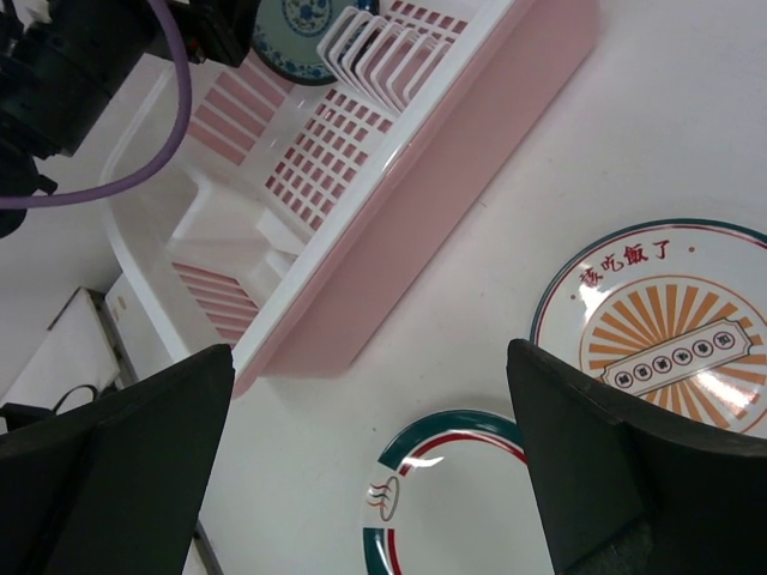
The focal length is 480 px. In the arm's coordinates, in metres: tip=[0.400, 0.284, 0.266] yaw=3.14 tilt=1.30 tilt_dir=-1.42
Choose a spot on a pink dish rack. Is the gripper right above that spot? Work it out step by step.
Pink dish rack: at (305, 203)
Spot straight below the gripper: (538, 422)
Offset right in the picture ≈ -0.205 m
Offset up in the picture ≈ 0.234 m
Picture right, in the arm's axes = (cos(yaw), sin(yaw)) = (cos(3.14), sin(3.14)) = (-1.000, 0.002)
Picture up, in the arm's axes = (-sin(yaw), cos(yaw)) = (-0.002, -1.000)
Move = offset right × picture right + offset up × picture up = -0.205 × (-1.000, 0.002) + 0.234 × (-0.002, -1.000) = (0.205, -0.234) m
Target = tip + move = (0.400, 0.284) + (0.205, -0.234) = (0.605, 0.050) m
Length of the move = √(0.205² + (-0.234)²) = 0.311 m
Lined up (within 0.02 m)? 0.311 ≥ 0.02, so no
